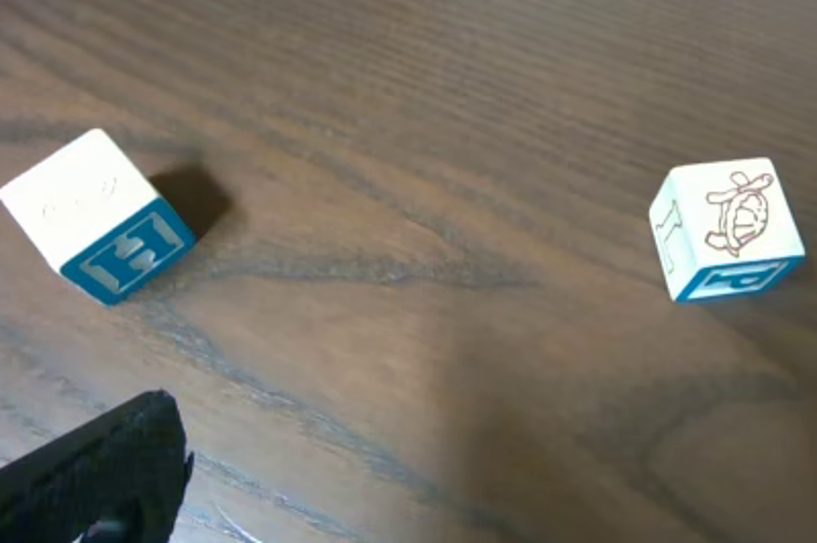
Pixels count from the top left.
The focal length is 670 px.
Is the block at pixel (x=101, y=223) on the gripper's right or left side? Answer: Left
Range to the block at pixel (x=101, y=223) (inches)? No need to be exact. Answer: ~7 inches
